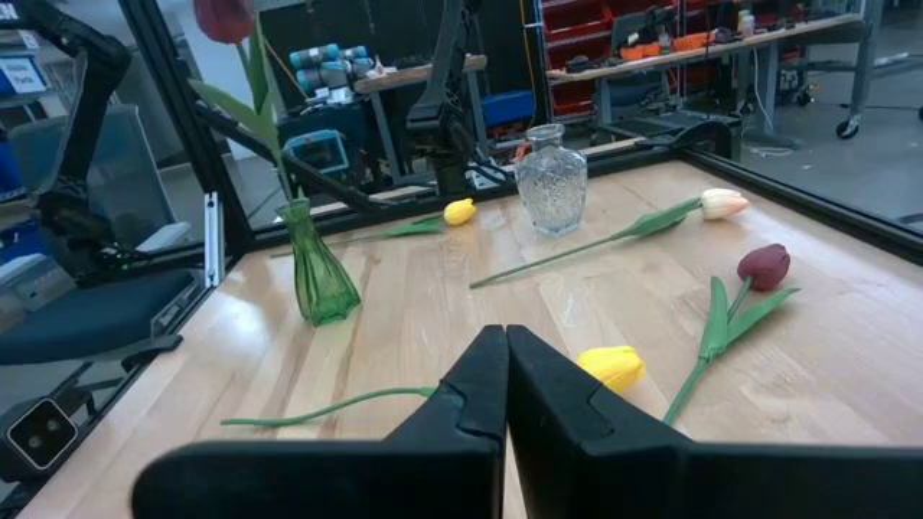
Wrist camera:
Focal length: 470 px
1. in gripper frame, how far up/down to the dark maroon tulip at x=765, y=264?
Down 8 centimeters.
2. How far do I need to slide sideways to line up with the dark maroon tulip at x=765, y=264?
Right 24 centimeters.
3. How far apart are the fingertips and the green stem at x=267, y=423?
33 centimeters.
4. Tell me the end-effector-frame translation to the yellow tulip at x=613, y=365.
Right 9 centimeters, down 11 centimeters, forward 16 centimeters.
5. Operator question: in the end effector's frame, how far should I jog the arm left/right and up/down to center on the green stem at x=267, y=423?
Left 17 centimeters, down 19 centimeters.
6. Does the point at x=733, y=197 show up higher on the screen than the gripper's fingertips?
Yes.
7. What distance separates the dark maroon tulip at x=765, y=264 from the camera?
39 centimeters.
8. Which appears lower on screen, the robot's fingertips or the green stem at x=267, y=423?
The green stem at x=267, y=423.
